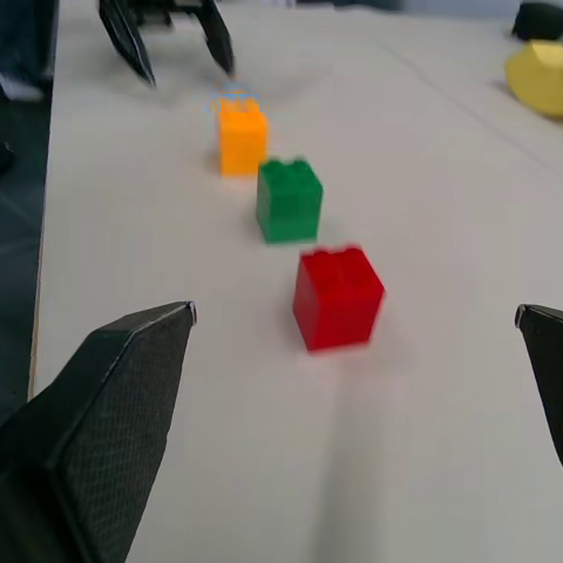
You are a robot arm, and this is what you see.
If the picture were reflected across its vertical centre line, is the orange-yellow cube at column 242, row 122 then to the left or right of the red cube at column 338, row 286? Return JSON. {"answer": "right"}
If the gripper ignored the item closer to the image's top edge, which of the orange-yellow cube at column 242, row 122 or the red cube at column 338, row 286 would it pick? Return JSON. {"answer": "the red cube"}
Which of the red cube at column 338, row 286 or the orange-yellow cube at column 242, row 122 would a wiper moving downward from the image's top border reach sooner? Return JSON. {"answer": "the orange-yellow cube"}
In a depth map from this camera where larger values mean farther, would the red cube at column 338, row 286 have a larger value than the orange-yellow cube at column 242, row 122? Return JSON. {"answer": "no"}
